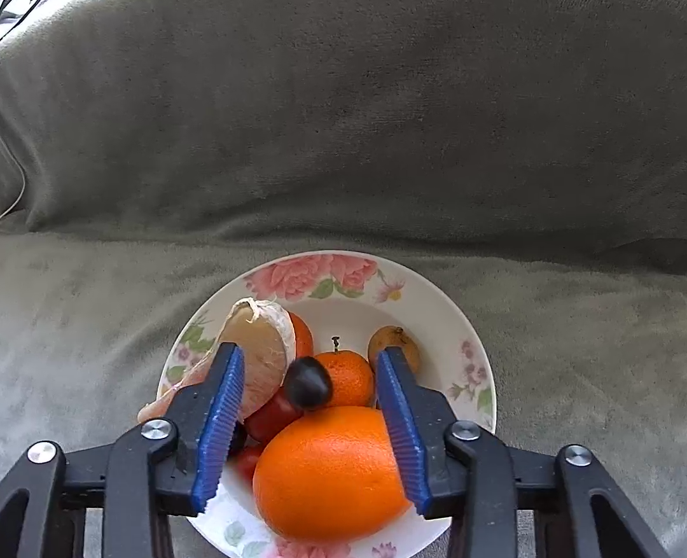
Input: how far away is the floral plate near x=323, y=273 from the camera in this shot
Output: Close to 225 millimetres.
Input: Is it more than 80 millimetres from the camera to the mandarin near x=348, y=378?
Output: Yes.
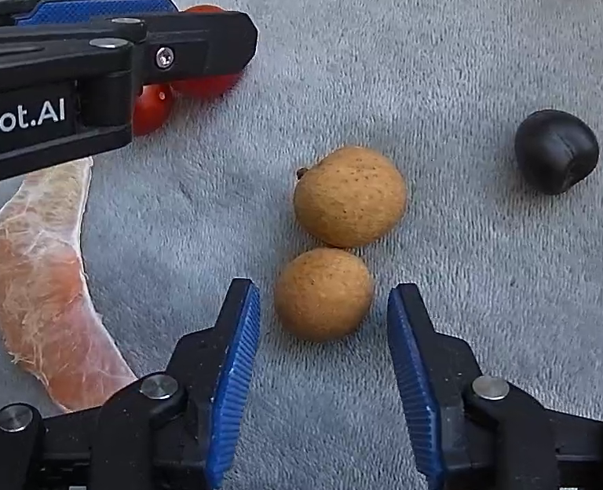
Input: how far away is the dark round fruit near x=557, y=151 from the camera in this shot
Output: Close to 110 millimetres.
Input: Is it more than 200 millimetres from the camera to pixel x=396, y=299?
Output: No.
